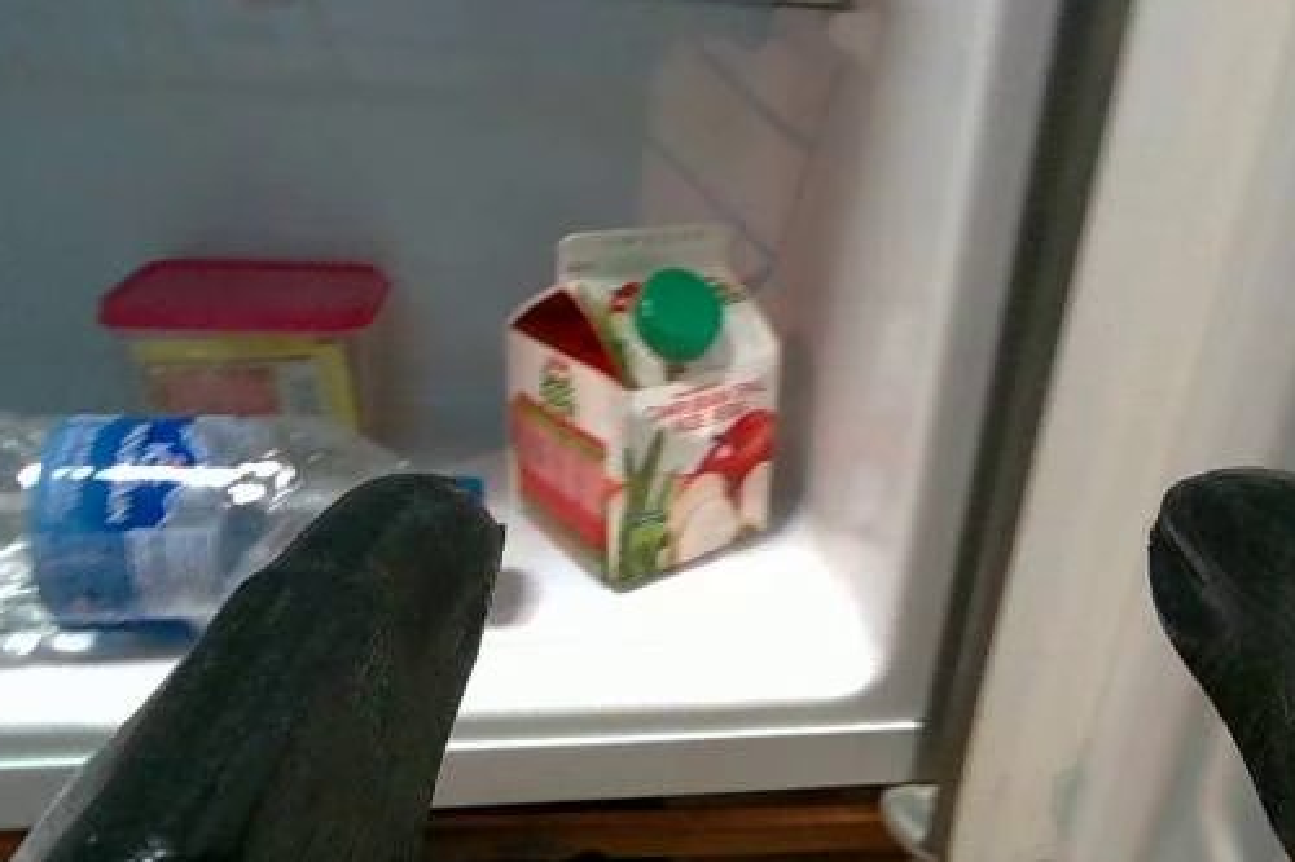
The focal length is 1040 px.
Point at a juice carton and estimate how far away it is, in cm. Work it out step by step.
Position in the image: (646, 363)
Edges: (637, 228), (652, 575)
Span in the image = √((652 − 637)² + (575 − 228)²) = 347 px
Actual span ≈ 11.2 cm
Distance = focal length × actual span ÷ span in the image = 1040 × 11.2 ÷ 347 = 33.6 cm
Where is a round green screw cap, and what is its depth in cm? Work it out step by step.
Position in the image: (679, 311)
Edges: (645, 281), (709, 345)
Span in the image = √((709 − 645)² + (345 − 281)²) = 91 px
Actual span ≈ 2.8 cm
Distance = focal length × actual span ÷ span in the image = 1040 × 2.8 ÷ 91 = 32.0 cm
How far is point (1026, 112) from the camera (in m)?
0.230
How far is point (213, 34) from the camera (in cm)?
38.2
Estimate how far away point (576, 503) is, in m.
0.338
